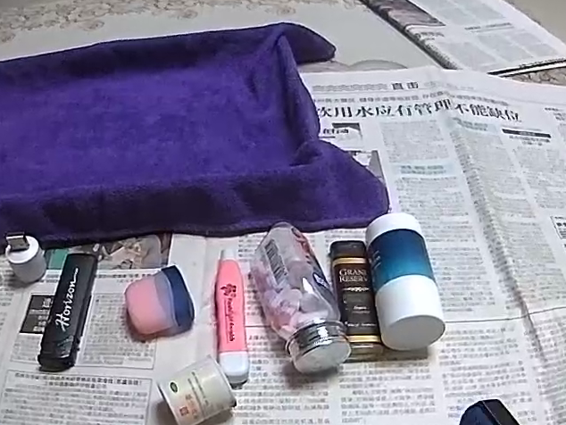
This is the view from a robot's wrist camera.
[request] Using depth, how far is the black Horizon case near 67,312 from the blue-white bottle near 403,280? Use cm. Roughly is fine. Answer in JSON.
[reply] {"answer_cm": 19}
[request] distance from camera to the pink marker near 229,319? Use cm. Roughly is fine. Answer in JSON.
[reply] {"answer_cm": 30}
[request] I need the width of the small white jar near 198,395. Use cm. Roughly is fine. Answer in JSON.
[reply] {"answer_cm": 3}
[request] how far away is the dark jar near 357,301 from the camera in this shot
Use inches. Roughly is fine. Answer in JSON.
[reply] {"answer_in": 12}
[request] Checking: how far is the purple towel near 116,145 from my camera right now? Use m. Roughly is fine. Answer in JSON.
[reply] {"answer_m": 0.43}
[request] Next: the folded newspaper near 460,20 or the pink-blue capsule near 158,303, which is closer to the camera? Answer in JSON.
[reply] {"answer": "pink-blue capsule"}
